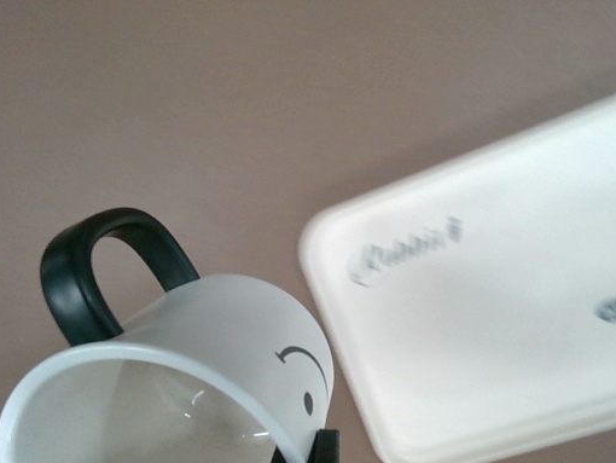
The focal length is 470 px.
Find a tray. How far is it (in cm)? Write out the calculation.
Position in the image: (518, 299)
Edges: (500, 142), (613, 427)
Size in the image = √((613 - 500)² + (427 - 142)²) = 307 px
Real size ≈ 22.7 cm
Depth = focal length · real size / size in the image = 470 · 22.7 / 307 = 34.8 cm
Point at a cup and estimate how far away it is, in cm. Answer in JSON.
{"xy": [182, 398], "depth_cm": 21.3}
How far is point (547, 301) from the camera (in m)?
0.34
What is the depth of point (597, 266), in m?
0.33
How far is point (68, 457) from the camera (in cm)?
16.2
